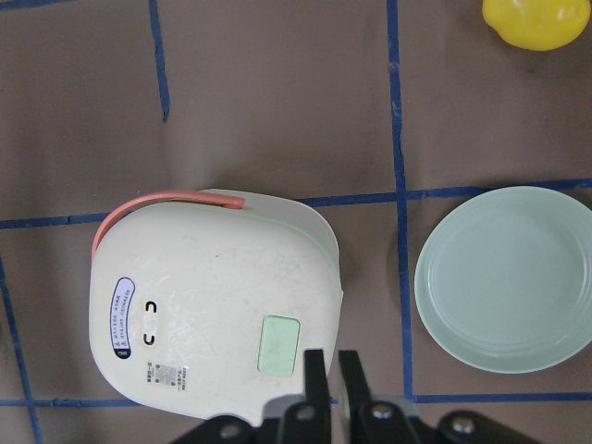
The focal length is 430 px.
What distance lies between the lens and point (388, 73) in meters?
0.431

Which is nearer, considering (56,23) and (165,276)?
(165,276)

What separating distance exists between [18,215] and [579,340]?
64.5 cm

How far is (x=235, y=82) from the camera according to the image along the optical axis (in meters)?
0.449

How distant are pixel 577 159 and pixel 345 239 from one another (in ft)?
0.806

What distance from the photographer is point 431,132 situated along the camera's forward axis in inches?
17.19

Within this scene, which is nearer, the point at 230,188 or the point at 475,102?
the point at 475,102

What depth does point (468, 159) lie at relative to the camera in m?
0.437

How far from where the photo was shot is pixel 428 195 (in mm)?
449

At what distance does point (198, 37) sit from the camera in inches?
17.51

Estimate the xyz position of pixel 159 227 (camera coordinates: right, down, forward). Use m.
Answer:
(-0.100, 0.006, 0.301)

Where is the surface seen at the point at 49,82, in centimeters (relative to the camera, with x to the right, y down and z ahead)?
(-28.0, -15.1, 47.2)

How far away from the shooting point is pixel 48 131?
19.00 inches

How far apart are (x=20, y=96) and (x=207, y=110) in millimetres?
217

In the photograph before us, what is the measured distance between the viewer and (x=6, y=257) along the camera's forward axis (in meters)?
0.520

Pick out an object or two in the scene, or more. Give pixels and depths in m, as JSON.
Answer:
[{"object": "rice cooker", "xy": [213, 296], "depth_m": 0.297}]

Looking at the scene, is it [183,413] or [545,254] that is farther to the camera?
[545,254]

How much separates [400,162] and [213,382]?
28.0 cm
